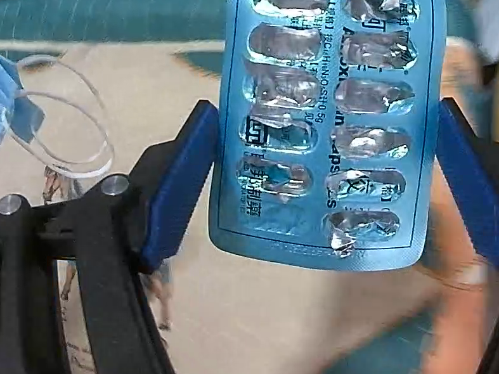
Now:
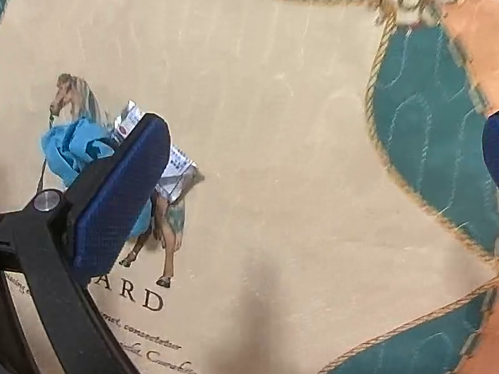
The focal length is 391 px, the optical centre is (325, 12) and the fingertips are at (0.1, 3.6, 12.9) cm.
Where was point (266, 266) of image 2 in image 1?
[246, 303]
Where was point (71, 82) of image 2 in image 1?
[55, 172]
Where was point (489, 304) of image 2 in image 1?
[441, 309]
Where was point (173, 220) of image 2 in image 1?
[161, 274]
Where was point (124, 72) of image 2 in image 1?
[99, 159]
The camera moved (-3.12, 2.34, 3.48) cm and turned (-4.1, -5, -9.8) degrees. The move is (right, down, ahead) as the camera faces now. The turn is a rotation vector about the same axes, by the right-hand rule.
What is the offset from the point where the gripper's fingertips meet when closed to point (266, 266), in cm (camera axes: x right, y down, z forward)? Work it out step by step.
In image 1: (246, 303)
Lens distortion: too large to triangulate
Depth ≈ 17.2 cm
Right of the camera ≈ -3.1 cm
Down from the camera ≈ 13.4 cm
From the fingertips = (right, down, depth) - fingertips = (-3.1, 13.4, 17.2) - (0.1, 3.6, 12.9) = (-3.2, 9.8, 4.3) cm
Is that point where the fingertips would close? no
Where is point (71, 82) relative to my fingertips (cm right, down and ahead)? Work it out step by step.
In image 1: (55, 172)
Lens distortion: too large to triangulate
Depth ≈ 21.8 cm
Right of the camera ≈ -17.0 cm
Down from the camera ≈ 4.7 cm
From the fingertips = (right, down, depth) - fingertips = (-17.0, 4.7, 21.8) - (0.1, 3.6, 12.9) = (-17.1, 1.1, 8.9) cm
Is that point where the fingertips would close? no
